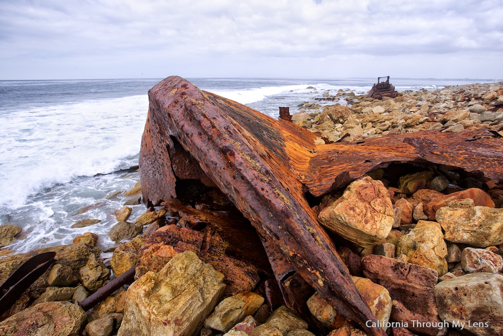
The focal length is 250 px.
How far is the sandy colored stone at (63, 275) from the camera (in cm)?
266.0
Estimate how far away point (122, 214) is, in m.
4.266
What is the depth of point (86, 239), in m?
3.502
